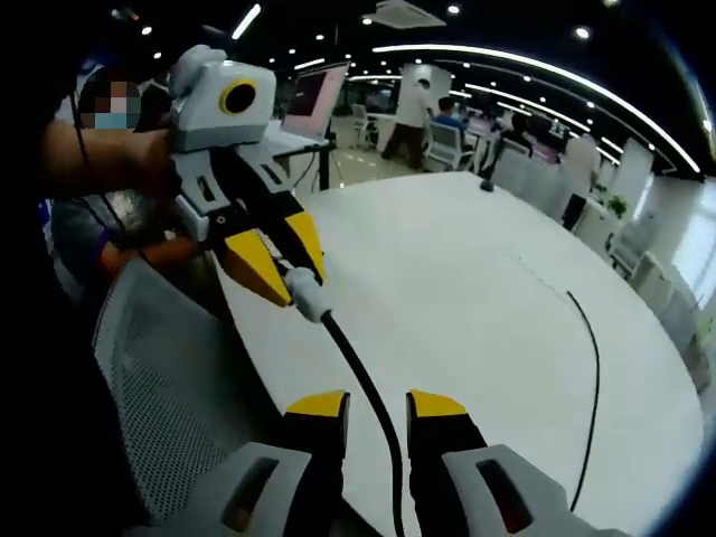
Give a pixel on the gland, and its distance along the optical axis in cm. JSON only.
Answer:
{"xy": [302, 288], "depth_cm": 12.9}

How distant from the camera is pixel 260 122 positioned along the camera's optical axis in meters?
0.136

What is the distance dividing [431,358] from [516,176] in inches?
45.77

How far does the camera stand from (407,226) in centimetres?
55.1

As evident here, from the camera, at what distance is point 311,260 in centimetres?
14.6

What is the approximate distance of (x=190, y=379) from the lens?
179mm

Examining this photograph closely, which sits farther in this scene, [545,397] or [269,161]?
[545,397]

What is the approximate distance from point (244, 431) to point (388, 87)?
6415 mm

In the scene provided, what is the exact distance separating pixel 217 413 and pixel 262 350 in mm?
109

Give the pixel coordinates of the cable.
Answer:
[358,368]

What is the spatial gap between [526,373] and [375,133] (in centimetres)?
441.2

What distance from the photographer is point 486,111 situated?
2748 millimetres

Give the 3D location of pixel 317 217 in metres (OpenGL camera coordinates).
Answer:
(-0.121, 0.140, -0.537)

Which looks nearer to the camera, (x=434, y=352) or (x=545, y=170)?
(x=434, y=352)

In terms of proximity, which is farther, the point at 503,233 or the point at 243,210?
the point at 503,233

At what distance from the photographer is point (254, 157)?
150 mm

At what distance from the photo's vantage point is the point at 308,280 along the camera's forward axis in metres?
0.132

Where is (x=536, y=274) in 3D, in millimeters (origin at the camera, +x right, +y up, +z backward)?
(414, 6, -479)

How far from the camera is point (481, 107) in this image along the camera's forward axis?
276.1 cm
